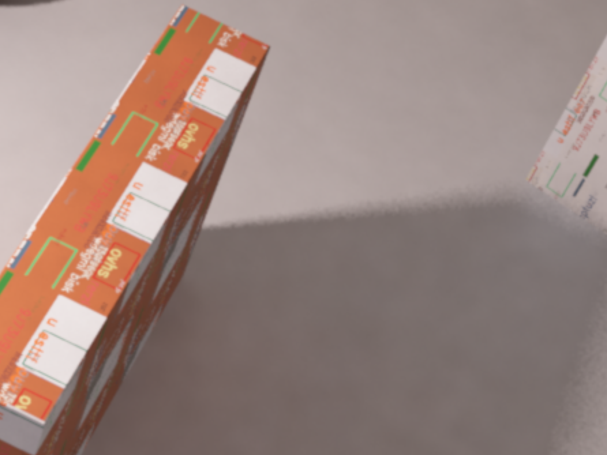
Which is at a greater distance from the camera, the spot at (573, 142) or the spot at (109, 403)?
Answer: The spot at (573, 142)
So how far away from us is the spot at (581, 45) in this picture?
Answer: 1.48 m
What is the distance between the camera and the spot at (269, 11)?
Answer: 1.40 m
